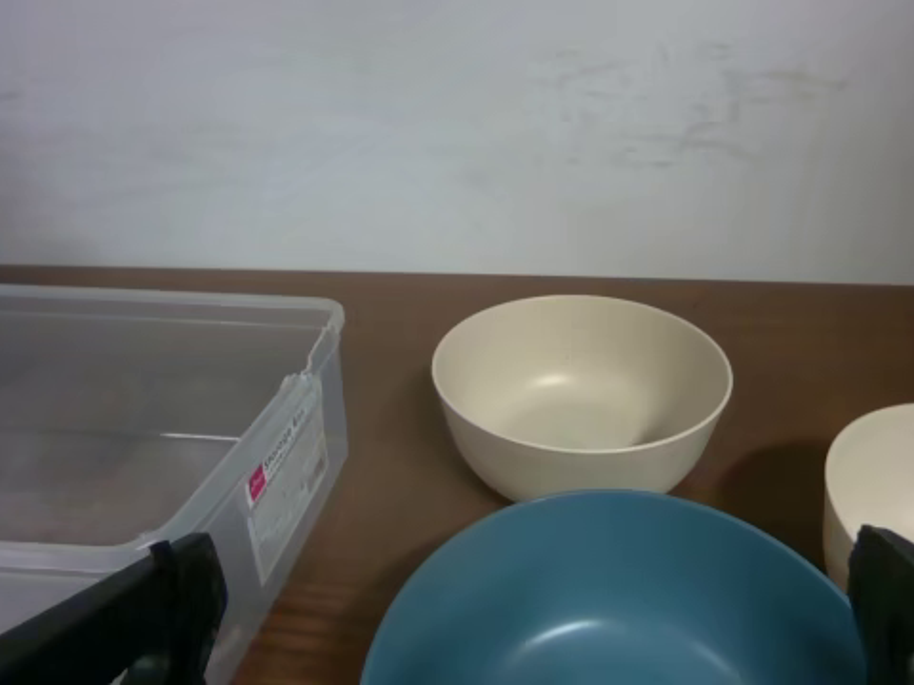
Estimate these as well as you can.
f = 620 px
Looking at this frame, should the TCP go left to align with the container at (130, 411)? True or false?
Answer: True
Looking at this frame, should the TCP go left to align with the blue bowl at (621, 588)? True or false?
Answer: False
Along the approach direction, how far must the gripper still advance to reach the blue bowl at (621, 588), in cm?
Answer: 12.4 centimetres more.
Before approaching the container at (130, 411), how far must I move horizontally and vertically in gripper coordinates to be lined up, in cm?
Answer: The in-plane displacement from the gripper axis to the container at (130, 411) amounts to 25.4 centimetres to the left and 13.6 centimetres down.
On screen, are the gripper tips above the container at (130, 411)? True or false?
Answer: False.
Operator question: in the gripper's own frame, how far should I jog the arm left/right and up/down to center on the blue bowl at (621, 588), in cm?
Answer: Move the gripper 4.3 centimetres to the right and 13.5 centimetres down.
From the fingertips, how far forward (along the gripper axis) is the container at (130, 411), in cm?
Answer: That'd be 26.9 centimetres.
